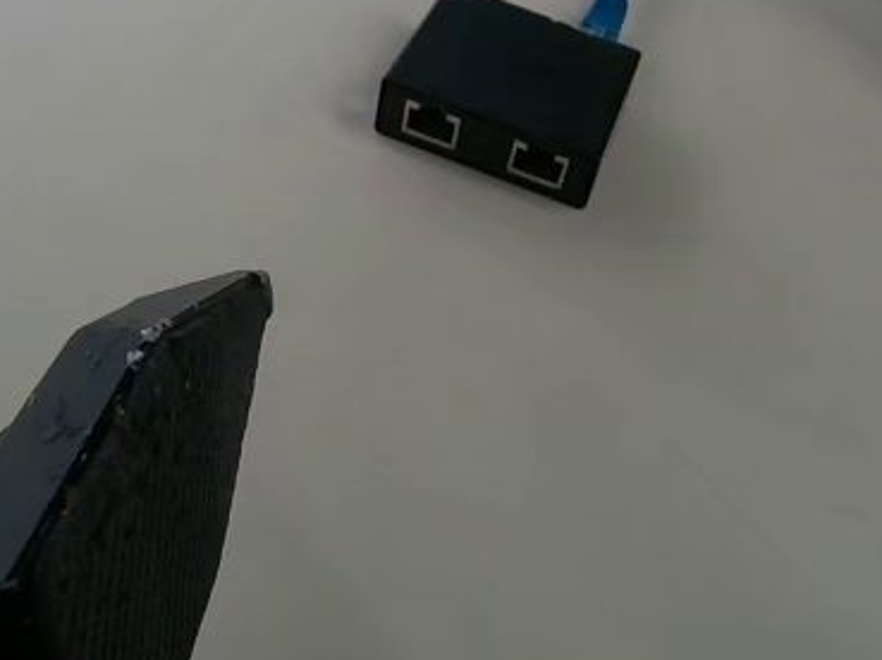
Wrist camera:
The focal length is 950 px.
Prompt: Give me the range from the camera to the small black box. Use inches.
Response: 8.2

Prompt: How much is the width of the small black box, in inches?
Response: 1.9

